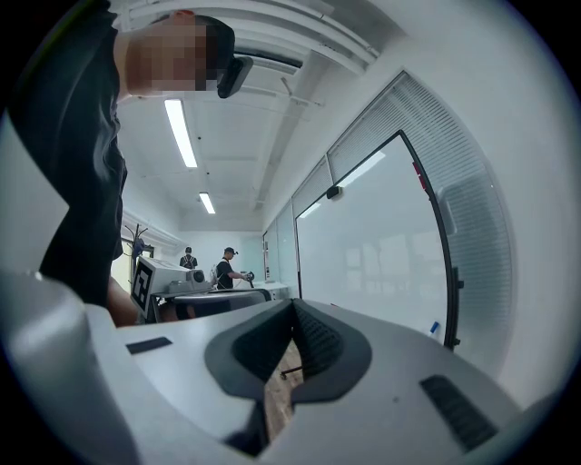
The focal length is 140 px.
<question>camera to the large dark-framed whiteboard distance pls
(Unit: m)
Not visible? Then just say "absent".</question>
<answer>0.53</answer>
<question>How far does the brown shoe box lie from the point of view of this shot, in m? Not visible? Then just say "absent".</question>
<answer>absent</answer>
<question>Which is nearer in depth, the surface at <193, 201> or the surface at <280, 160>?</question>
<answer>surface at <280, 160></answer>
